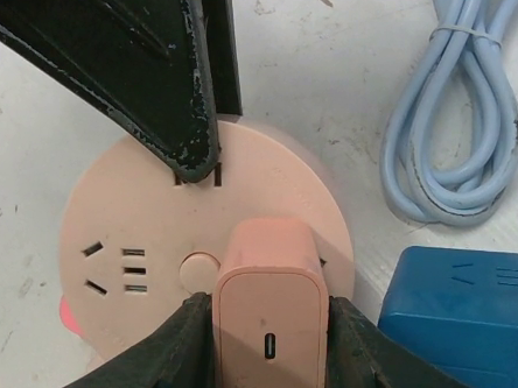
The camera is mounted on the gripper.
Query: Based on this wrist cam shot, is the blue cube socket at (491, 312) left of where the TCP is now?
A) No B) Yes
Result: A) No
